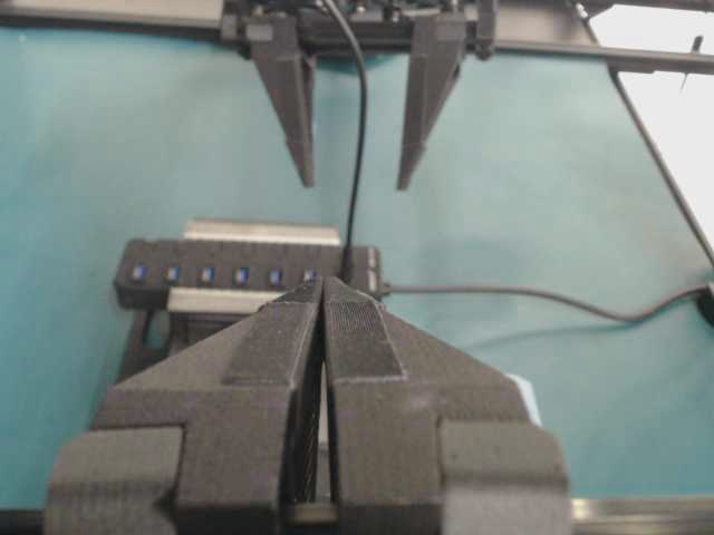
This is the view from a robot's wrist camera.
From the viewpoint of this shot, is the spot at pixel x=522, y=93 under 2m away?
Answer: yes
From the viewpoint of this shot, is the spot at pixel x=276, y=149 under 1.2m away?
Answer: yes
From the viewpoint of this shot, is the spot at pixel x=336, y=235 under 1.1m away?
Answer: yes
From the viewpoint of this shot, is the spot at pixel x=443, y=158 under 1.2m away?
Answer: yes
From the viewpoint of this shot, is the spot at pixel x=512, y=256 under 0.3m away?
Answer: no
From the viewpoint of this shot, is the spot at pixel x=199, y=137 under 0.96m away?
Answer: yes
